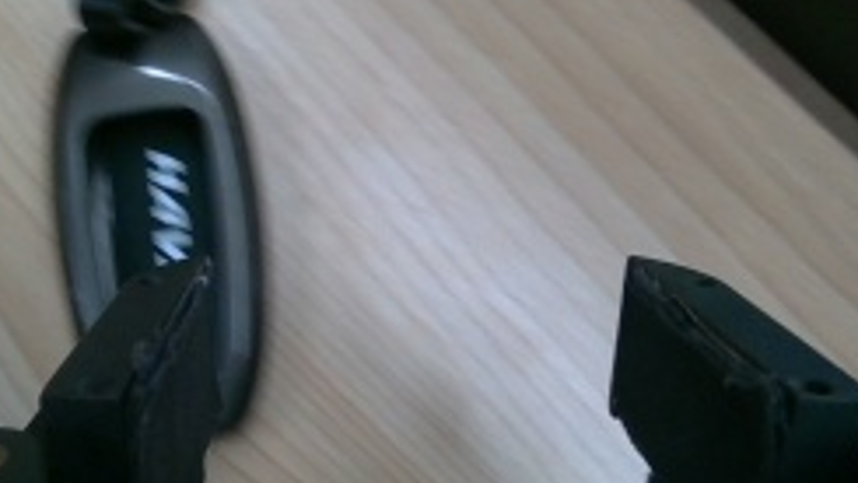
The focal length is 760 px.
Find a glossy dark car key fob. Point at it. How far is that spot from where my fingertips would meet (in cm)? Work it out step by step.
Where the fingertips would meet: at (412, 313), depth ≈ 11.2 cm
Glossy dark car key fob: at (155, 197), depth ≈ 15.3 cm
Forward = object depth − fingertip depth = 15.3 − 11.2 = 4.1 cm
Right of the fingertips ≈ -4.8 cm
Down from the fingertips ≈ -2.1 cm
Distance = √(forward² + right² + down²) = √(4.1² + (-4.8)² + (-2.1)²) = 6.7 cm
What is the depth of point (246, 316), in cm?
15.3
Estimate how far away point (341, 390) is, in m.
0.161
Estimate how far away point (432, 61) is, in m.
0.178
